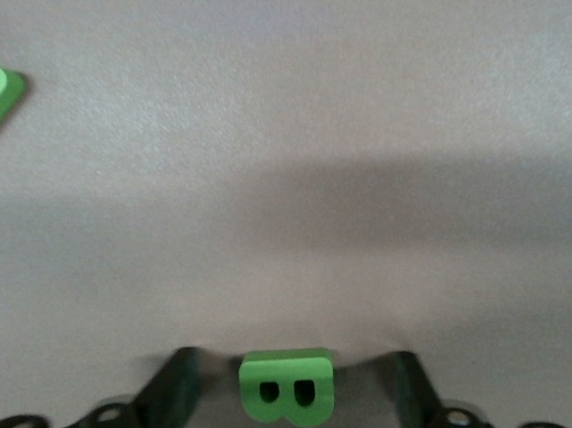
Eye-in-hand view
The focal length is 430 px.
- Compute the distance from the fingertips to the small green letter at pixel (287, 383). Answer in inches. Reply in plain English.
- The distance separating the small green letter at pixel (287, 383) from the fingertips is 1.0 in.
